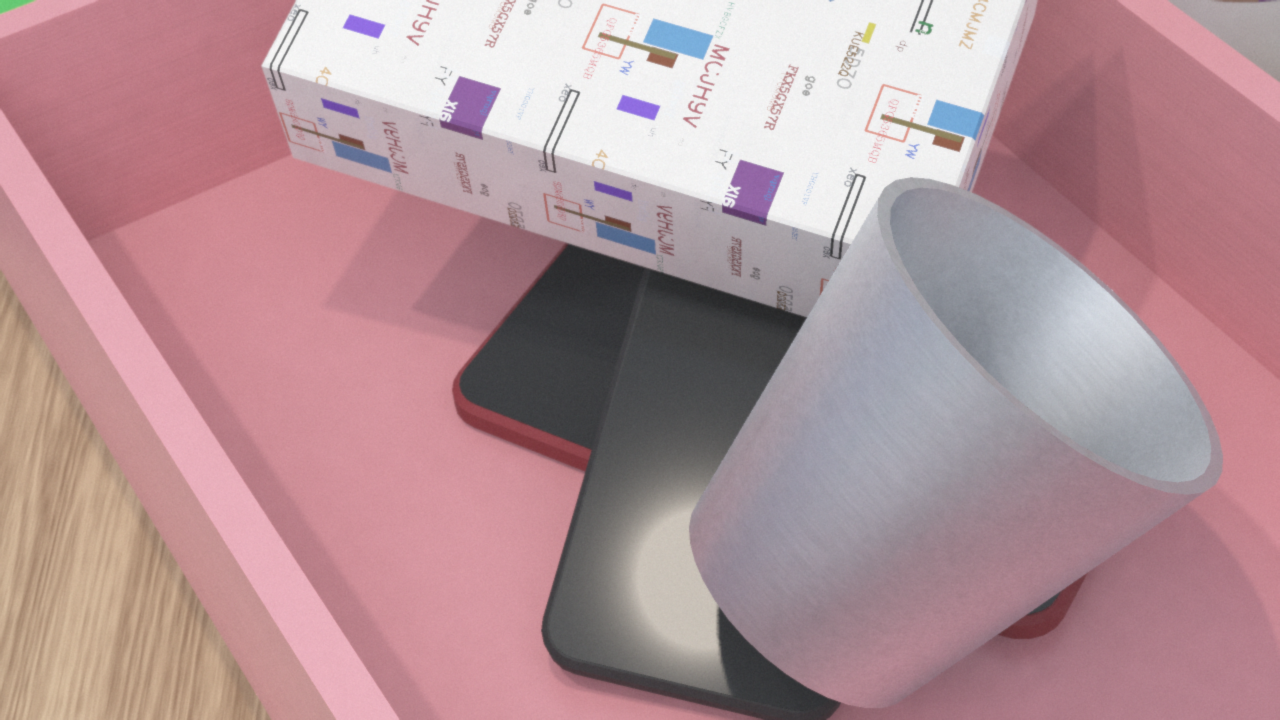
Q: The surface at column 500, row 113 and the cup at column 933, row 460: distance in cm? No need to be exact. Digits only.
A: 14
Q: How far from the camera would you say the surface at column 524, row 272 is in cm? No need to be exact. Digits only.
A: 58
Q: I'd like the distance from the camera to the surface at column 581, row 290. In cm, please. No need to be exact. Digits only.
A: 56
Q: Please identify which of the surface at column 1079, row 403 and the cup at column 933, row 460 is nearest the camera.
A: cup at column 933, row 460
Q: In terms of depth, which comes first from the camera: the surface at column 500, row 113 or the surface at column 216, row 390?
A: surface at column 500, row 113
